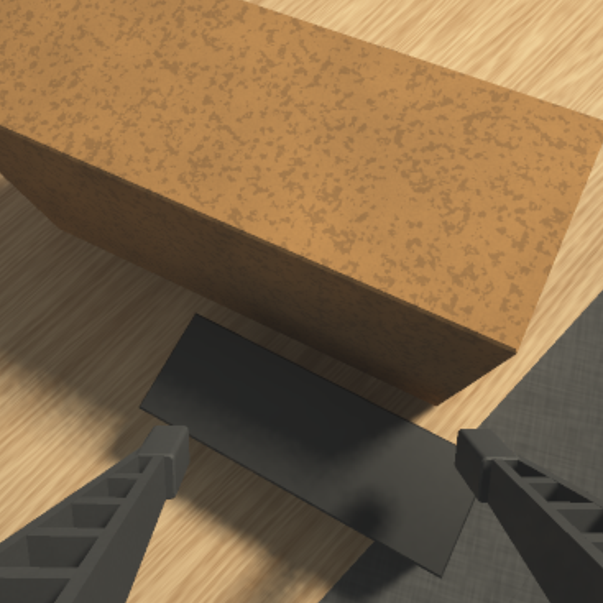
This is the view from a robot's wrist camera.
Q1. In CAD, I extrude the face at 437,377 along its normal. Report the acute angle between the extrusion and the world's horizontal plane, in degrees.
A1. 0

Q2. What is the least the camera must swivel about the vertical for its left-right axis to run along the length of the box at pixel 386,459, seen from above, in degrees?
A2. 28

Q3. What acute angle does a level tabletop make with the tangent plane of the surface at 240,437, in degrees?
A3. 0

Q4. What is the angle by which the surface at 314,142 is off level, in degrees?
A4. 0

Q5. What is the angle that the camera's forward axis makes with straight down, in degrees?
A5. 20

